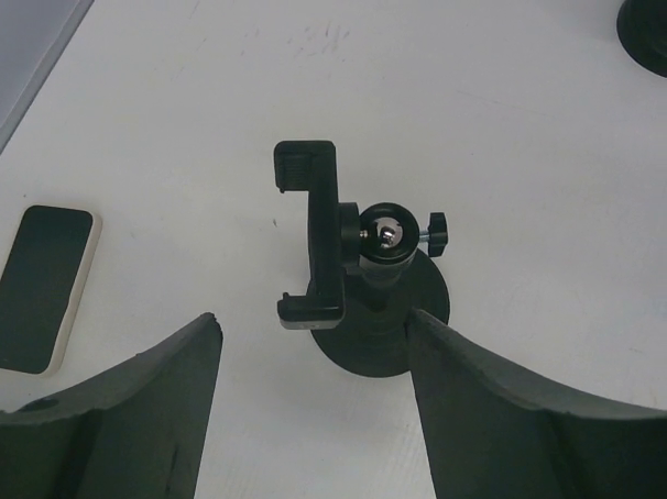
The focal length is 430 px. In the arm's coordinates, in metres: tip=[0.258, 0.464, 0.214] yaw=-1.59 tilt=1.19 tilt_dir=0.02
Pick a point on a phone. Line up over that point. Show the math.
Phone: at (24, 337)
Where the gripper would land: (317, 327)
Offset right in the image ≈ -0.267 m
Offset up in the image ≈ 0.025 m, after correcting for the viewing angle (in raw pixels, the point is below the landing spot)
Image right, in the arm's axes = (cos(yaw), sin(yaw)) = (cos(-1.59), sin(-1.59)) = (-0.019, -1.000)
Image up, in the arm's axes = (-sin(yaw), cos(yaw)) = (1.000, -0.019)
Move = offset right · image right + offset up · image up = -0.267 · (-0.019, -1.000) + 0.025 · (1.000, -0.019) = (0.030, 0.267) m
Target = tip + move = (0.258, 0.464) + (0.030, 0.267) = (0.288, 0.731) m
Distance to move = √(0.030² + 0.267²) = 0.269 m
Already lined up (within 0.02 m)? 0.269 ≥ 0.02, so no
